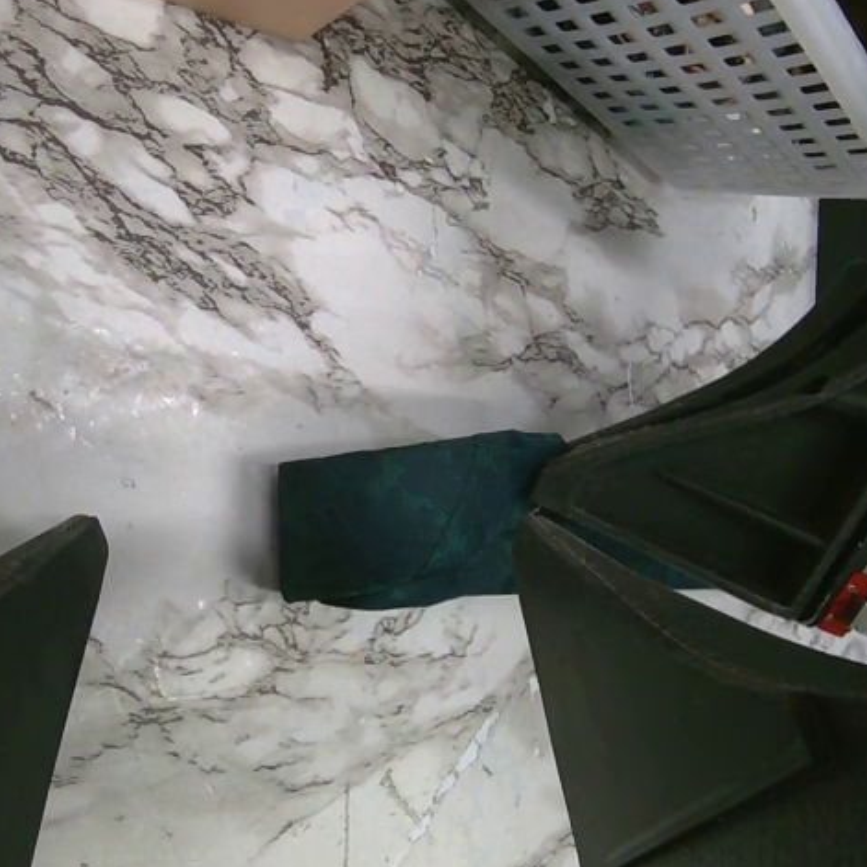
A string stretched from the white basket at pixel (737, 91) to the fabric at pixel (411, 525) would measure 0.17 meters.
The breadth of the fabric is about 0.05 meters.
The distance between the lens and the white basket is 0.23 meters.
